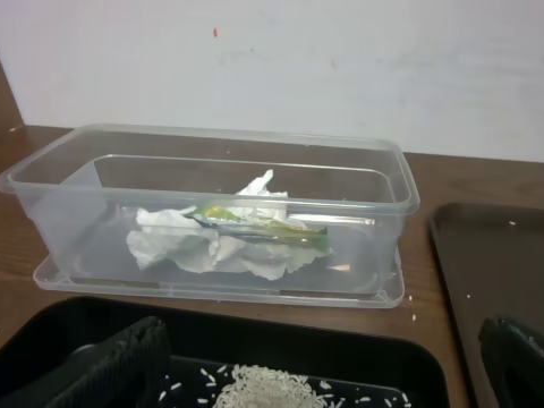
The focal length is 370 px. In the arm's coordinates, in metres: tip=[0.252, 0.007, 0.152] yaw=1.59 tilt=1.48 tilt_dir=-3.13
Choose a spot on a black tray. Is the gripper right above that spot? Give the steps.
Black tray: at (374, 367)
Going straight down, the gripper lands: below the image
Error right in the image ≈ 0.047 m
Error up in the image ≈ 0.092 m
Image right, in the arm's axes = (cos(yaw), sin(yaw)) = (cos(1.59), sin(1.59)) = (-0.019, 1.000)
Image up, in the arm's axes = (-sin(yaw), cos(yaw)) = (-1.000, -0.019)
Move = error right × image right + error up × image up = 0.047 × (-0.019, 1.000) + 0.092 × (-1.000, -0.019) = (-0.093, 0.045) m
Goal = tip + move = (0.252, 0.007) + (-0.093, 0.045) = (0.159, 0.052) m
Distance to move = √((-0.093)² + 0.045²) = 0.103 m
Lined up (within 0.02 m)? 0.103 ≥ 0.02, so no
